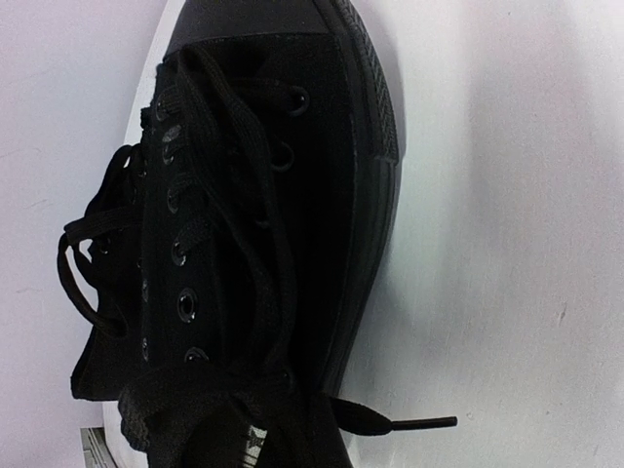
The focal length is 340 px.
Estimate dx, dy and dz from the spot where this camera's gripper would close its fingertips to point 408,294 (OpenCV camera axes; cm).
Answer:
(3.1, -3.1, 1.2)

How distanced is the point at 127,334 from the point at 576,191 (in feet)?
0.650

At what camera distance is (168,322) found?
96 mm

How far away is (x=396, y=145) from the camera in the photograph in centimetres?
10.8

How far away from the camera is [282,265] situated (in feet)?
0.283

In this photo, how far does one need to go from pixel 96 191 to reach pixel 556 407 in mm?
475

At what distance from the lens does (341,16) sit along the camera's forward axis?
9.6 centimetres

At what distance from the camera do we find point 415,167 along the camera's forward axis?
10.9cm

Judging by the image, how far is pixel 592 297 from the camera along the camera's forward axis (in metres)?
0.065

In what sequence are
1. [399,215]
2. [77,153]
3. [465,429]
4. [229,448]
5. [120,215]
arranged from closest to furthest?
[229,448] → [465,429] → [399,215] → [120,215] → [77,153]

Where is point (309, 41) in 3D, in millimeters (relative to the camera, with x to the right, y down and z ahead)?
(1, -62, 96)

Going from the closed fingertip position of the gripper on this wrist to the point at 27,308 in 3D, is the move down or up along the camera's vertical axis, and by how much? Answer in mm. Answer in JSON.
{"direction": "down", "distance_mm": 44}

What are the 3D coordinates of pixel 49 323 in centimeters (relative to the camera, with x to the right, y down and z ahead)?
(-33.5, 11.6, 34.2)

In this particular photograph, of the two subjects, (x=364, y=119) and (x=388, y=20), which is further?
(x=388, y=20)

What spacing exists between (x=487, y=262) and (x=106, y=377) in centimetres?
20.0

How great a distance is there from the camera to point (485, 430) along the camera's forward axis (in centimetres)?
8.0

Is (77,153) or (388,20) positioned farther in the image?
(77,153)

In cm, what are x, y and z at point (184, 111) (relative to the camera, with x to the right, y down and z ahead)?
(-3.6, -3.7, 9.2)

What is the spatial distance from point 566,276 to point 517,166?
1.38 inches

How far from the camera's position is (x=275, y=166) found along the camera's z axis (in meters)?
0.093

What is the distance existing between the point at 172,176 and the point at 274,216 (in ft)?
0.120

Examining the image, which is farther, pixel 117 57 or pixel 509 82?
pixel 117 57

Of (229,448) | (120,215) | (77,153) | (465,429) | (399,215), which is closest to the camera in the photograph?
(229,448)

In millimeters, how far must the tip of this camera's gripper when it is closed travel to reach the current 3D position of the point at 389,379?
29

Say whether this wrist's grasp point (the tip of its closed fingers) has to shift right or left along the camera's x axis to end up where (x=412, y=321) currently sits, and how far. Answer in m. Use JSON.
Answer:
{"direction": "right", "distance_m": 0.033}

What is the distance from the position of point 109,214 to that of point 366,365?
5.33 inches

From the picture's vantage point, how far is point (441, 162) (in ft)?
0.336
